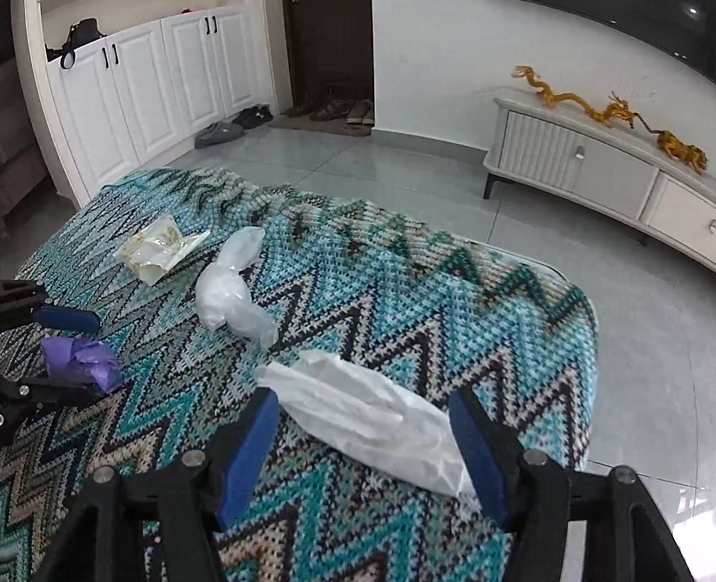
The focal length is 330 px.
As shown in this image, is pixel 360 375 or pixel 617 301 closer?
pixel 360 375

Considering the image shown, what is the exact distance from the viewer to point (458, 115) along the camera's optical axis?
4.087 feet

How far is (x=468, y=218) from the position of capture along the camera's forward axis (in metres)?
1.077

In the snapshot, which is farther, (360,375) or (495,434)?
(360,375)

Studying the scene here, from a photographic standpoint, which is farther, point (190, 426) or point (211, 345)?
point (211, 345)

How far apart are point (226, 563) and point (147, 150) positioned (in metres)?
2.053

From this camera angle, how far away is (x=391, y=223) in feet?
0.833

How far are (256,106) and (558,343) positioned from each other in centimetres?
243.4

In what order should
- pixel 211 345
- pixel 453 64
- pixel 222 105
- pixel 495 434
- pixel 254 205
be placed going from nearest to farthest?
pixel 495 434, pixel 211 345, pixel 254 205, pixel 453 64, pixel 222 105

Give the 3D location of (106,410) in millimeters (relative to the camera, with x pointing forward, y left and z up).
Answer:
(152, 158, -72)

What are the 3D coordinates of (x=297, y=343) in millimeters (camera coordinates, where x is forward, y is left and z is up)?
(184, 34, -30)

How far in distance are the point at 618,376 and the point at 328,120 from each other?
197.3cm

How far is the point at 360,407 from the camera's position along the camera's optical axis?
13.7 centimetres

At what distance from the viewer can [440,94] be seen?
1.220m

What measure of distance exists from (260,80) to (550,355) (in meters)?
2.534

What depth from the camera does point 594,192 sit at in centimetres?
90.5

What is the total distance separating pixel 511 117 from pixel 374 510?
1143 mm

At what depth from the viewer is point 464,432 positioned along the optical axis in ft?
0.314

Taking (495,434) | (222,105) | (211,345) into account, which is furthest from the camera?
(222,105)

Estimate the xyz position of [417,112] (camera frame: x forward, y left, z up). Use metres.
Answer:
(1.343, -0.268, 0.818)

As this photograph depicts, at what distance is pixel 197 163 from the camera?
5.318 feet

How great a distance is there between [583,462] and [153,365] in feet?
0.842

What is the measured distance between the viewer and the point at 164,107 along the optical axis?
146.8cm
